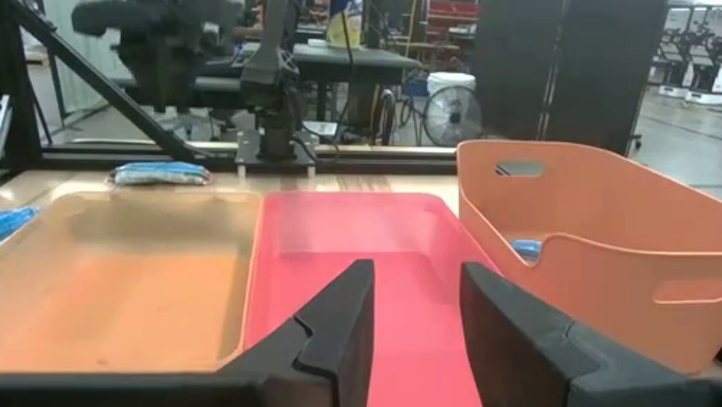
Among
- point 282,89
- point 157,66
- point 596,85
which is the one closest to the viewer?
point 157,66

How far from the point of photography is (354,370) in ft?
0.24

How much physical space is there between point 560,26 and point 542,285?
2.76m

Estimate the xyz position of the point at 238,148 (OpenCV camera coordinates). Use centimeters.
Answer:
(-19.3, -8.6, 74.3)

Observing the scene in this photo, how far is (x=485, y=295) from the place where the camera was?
86 millimetres

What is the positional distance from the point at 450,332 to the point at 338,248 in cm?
16.3

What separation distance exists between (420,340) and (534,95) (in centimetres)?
286.3

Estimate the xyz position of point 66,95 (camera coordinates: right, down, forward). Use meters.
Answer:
(-2.192, -0.805, 3.510)

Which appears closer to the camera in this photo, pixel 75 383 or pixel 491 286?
pixel 75 383

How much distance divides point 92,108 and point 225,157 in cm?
341.6

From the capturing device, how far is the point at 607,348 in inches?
2.53

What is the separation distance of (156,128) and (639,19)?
2712mm

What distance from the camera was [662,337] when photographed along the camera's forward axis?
32.3 cm

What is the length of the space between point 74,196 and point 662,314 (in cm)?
50.3

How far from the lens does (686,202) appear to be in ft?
1.36

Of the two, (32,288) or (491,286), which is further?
(32,288)

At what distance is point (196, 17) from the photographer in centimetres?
49.6

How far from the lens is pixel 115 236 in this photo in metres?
0.47

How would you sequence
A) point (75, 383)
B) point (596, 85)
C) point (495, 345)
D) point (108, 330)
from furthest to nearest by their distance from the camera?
point (596, 85) > point (108, 330) > point (495, 345) > point (75, 383)

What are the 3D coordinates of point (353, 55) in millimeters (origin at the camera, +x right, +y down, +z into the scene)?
(-20, -398, 1252)

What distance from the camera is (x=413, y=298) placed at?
43.2cm

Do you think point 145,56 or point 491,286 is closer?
point 491,286

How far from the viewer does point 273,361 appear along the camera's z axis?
0.06m
